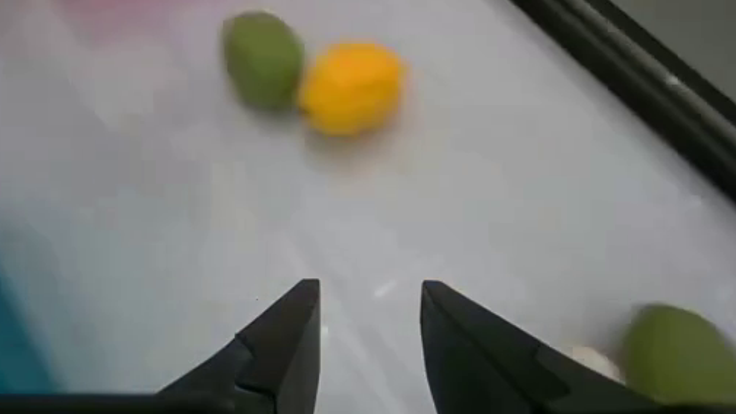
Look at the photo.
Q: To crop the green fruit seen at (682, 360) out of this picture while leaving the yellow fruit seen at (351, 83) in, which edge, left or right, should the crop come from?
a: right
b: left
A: a
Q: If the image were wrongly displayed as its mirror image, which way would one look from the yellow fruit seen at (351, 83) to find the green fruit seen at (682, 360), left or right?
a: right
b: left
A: b
